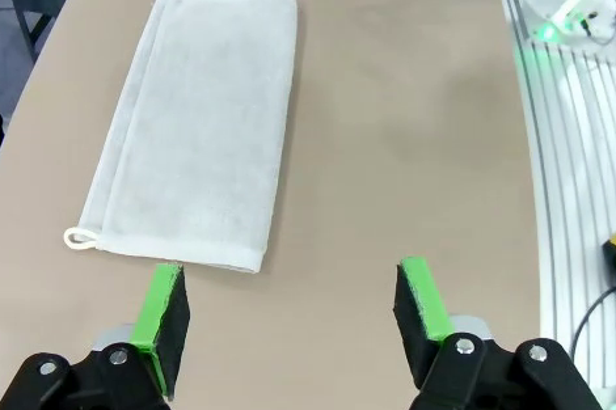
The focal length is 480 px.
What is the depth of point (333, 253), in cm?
44.2
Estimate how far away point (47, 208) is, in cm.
44.7
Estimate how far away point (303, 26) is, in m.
0.566
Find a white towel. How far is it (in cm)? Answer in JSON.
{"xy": [182, 190], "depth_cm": 46.1}
